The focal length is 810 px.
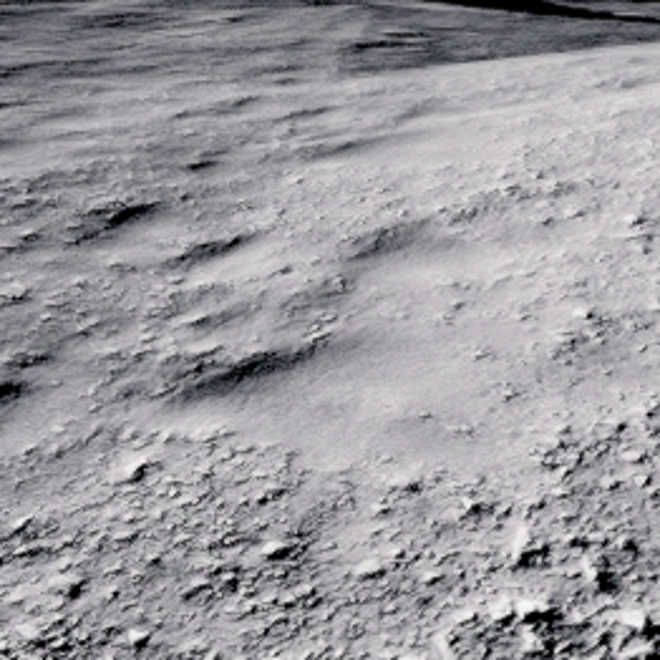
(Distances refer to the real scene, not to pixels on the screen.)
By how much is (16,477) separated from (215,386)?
3.70 feet

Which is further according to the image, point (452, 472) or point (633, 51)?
point (633, 51)

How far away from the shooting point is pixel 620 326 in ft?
14.3

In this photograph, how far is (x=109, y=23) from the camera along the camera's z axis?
51.4 ft

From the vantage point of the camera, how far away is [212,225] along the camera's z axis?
20.8 ft

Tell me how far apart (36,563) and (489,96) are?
7.97 m

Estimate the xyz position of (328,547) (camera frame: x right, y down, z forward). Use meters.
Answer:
(-0.01, 0.82, 3.01)

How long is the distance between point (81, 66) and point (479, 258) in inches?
366

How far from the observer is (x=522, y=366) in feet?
13.4

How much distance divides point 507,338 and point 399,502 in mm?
1378

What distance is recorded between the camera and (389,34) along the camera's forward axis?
1454 cm

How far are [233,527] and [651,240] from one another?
3264 mm

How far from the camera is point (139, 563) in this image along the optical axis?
2947 millimetres

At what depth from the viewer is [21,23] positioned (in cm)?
1521

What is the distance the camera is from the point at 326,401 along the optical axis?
390 cm

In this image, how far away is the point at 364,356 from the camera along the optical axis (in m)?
4.27

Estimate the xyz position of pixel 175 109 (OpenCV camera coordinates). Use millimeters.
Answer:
(-1899, -2587, 9865)

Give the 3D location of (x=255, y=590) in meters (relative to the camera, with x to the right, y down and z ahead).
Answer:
(-0.27, 0.94, 2.82)

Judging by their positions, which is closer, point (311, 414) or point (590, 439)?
point (590, 439)

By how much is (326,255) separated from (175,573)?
304 centimetres

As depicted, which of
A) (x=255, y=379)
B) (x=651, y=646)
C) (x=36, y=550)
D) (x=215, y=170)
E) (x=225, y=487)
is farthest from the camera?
(x=215, y=170)

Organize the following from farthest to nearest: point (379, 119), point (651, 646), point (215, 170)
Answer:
point (379, 119) → point (215, 170) → point (651, 646)

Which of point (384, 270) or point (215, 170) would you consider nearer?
point (384, 270)
